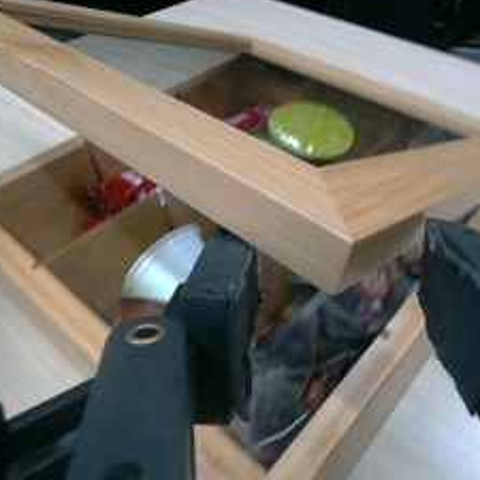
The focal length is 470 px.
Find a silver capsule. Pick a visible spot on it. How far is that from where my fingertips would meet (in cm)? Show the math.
Where the fingertips would meet: at (336, 250), depth ≈ 11.2 cm
Silver capsule: at (158, 265), depth ≈ 23.3 cm
Forward = object depth - fingertip depth = 23.3 - 11.2 = 12.1 cm
Right of the fingertips ≈ -8.0 cm
Down from the fingertips ≈ 1.5 cm
Distance = √(forward² + right² + down²) = √(12.1² + (-8.0)² + 1.5²) = 14.6 cm
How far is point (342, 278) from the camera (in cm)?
9.0
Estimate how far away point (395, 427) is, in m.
0.230
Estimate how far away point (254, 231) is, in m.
0.098
